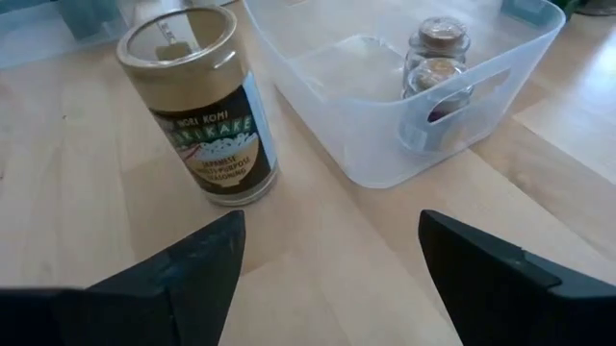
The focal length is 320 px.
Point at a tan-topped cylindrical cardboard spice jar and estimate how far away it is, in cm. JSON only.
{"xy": [208, 90], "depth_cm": 14.7}
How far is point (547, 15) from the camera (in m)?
0.29
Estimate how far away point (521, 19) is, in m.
0.32
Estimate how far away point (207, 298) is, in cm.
7.4
